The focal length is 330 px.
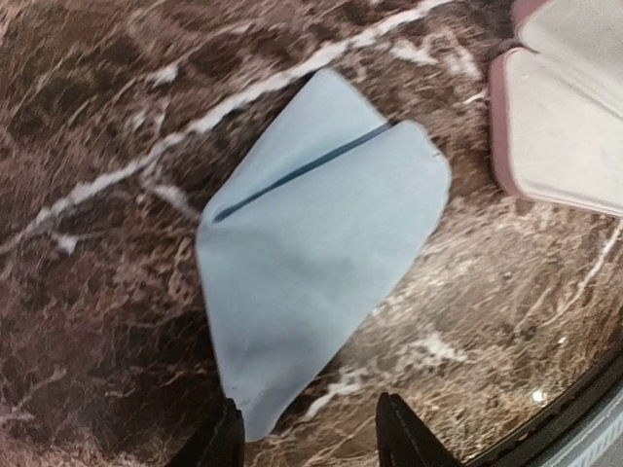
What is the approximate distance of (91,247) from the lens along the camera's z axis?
10.4 cm

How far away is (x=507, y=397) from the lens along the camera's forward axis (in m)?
0.138

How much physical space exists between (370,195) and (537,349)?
0.417ft

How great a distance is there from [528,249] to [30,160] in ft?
0.713

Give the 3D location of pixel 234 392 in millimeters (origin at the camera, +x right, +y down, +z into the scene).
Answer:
(-26, 58, 113)

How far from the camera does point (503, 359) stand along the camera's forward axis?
0.135 m

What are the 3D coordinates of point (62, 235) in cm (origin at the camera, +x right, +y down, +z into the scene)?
(-8.9, 0.0, 10.1)

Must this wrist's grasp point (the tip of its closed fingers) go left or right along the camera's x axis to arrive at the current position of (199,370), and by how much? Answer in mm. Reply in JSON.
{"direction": "left", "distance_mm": 41}

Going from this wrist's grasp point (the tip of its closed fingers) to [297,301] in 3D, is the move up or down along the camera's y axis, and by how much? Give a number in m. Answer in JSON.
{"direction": "up", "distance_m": 0.031}

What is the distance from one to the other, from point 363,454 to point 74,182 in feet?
0.535

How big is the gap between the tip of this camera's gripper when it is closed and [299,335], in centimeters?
3.0

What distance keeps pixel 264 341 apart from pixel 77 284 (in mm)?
73

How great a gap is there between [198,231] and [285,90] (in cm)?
5.8

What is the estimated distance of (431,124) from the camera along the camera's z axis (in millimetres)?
121

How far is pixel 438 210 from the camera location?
0.123 meters

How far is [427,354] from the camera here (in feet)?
0.418

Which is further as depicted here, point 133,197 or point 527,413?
point 527,413

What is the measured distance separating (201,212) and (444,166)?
3.65 inches

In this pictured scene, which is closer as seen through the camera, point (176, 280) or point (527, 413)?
point (176, 280)

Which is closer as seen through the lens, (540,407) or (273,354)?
(273,354)

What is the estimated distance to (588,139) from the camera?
0.137 meters

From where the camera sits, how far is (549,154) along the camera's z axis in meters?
0.131

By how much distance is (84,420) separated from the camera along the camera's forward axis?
0.346 feet

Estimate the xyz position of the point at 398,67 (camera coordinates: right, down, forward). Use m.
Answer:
(0.038, -0.066, 0.118)

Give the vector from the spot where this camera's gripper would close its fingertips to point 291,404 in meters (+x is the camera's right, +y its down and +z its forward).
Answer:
(-0.007, 0.012, 0.027)
